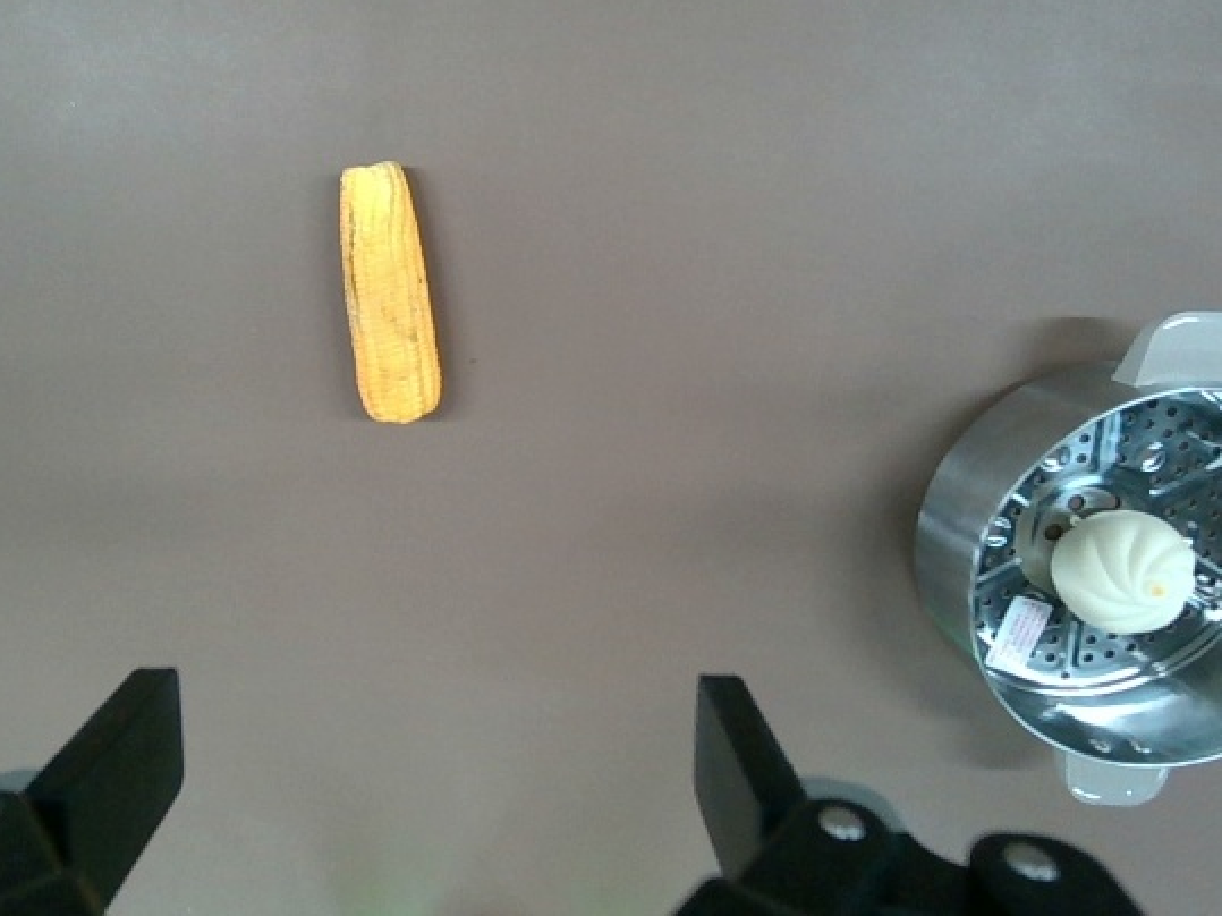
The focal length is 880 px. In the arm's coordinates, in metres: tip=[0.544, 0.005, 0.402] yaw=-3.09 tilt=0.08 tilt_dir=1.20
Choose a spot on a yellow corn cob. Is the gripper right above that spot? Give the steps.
Yellow corn cob: pixel (386, 280)
Going straight down, the gripper lands at: (501, 349)
Gap right in the image ≈ -0.066 m
Gap up in the image ≈ 0.049 m
Image right, in the arm's axes = (cos(yaw), sin(yaw)) = (cos(-3.09), sin(-3.09)) = (-0.999, -0.052)
Image up, in the arm's axes = (-sin(yaw), cos(yaw)) = (0.052, -0.999)
Move = gap right × image right + gap up × image up = -0.066 × (-0.999, -0.052) + 0.049 × (0.052, -0.999) = (0.068, -0.046) m
New position = tip + move = (0.544, 0.005) + (0.068, -0.046) = (0.612, -0.041) m
Distance to move = √(0.068² + (-0.046)²) = 0.082 m
Lined up (within 0.02 m)? 0.082 ≥ 0.02, so no
